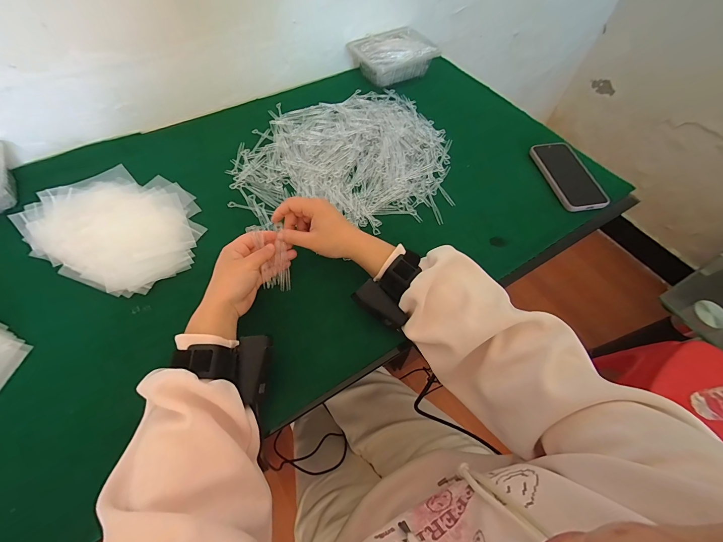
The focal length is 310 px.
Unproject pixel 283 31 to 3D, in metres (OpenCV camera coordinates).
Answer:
(-0.152, -0.465, 0.610)

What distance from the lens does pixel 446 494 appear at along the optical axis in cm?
31.8

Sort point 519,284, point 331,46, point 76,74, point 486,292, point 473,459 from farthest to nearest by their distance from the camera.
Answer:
point 519,284 → point 331,46 → point 76,74 → point 473,459 → point 486,292

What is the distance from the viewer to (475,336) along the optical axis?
35.6cm

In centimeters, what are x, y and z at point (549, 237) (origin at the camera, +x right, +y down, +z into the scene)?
(29.7, -5.3, 49.4)

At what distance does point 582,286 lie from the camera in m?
1.310

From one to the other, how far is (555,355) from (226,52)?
2.333ft

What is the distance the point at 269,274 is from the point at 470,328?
274 mm

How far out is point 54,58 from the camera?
0.480 metres

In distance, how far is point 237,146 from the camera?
0.590 metres

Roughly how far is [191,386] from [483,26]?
3.482ft

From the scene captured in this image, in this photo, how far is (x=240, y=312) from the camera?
38.8cm

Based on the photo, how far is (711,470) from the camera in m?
0.200

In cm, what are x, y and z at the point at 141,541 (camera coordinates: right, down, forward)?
(-17.4, 21.4, 24.8)

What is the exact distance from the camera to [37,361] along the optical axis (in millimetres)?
385

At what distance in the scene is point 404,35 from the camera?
0.714m

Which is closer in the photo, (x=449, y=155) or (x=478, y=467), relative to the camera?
(x=478, y=467)

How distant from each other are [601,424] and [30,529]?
0.570 meters

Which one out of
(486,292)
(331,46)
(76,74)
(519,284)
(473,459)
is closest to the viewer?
(486,292)

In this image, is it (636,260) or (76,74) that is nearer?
(76,74)

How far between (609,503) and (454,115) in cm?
62.1

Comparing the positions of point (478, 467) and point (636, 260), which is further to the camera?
point (636, 260)

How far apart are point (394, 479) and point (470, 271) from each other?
317 millimetres
